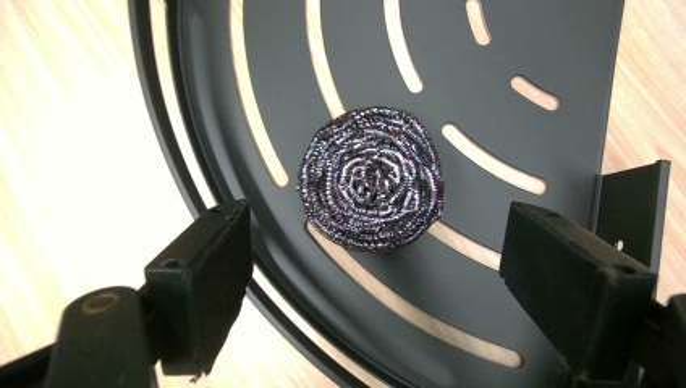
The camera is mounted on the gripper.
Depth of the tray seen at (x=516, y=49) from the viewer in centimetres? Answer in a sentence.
In this image, the depth of the tray seen at (x=516, y=49) is roughly 17.1cm.

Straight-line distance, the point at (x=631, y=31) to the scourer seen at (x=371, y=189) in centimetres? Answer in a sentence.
The segment joining the point at (x=631, y=31) and the scourer seen at (x=371, y=189) has a length of 15.4cm.

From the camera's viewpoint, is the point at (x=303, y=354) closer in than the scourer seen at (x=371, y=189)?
no

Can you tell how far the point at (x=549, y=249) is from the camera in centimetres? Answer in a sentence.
Looking through the camera, the point at (x=549, y=249) is about 8.0cm away.

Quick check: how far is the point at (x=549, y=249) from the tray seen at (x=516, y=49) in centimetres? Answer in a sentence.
distance from the point at (x=549, y=249) to the tray seen at (x=516, y=49) is roughly 13.0cm

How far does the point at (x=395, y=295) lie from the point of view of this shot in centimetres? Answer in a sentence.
The camera depth at the point at (x=395, y=295) is 16.9cm.

